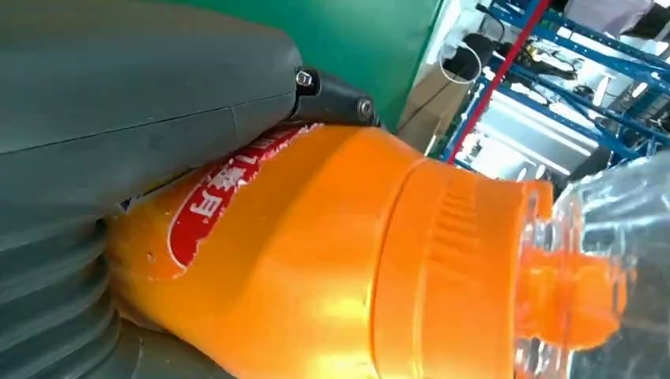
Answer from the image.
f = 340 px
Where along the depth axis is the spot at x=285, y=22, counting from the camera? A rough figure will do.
About 14 in

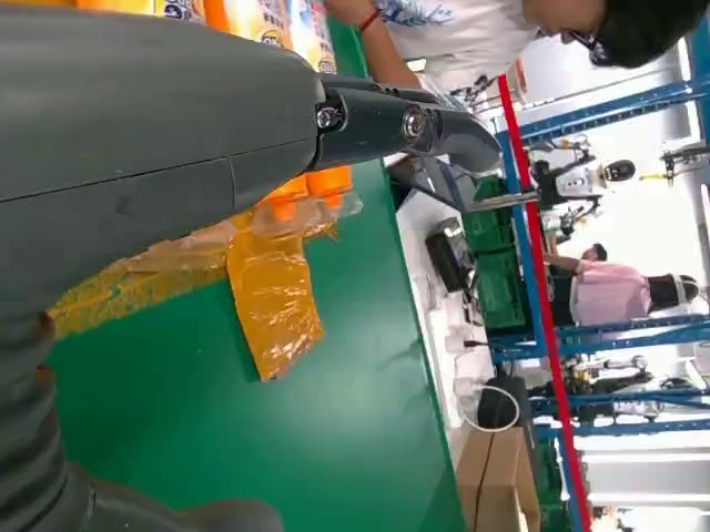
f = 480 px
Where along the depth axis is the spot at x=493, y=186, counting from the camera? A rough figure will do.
About 100 in

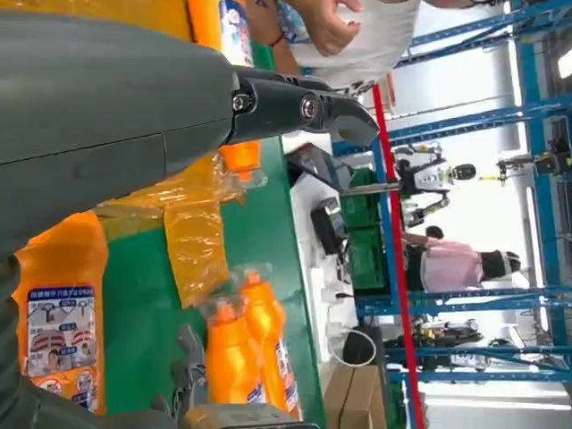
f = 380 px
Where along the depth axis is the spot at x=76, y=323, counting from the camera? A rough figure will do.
About 11 in

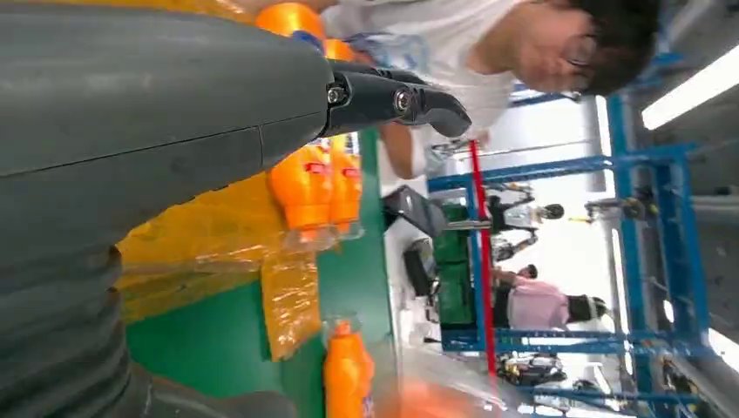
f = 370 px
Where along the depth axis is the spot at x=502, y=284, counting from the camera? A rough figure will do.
About 104 in

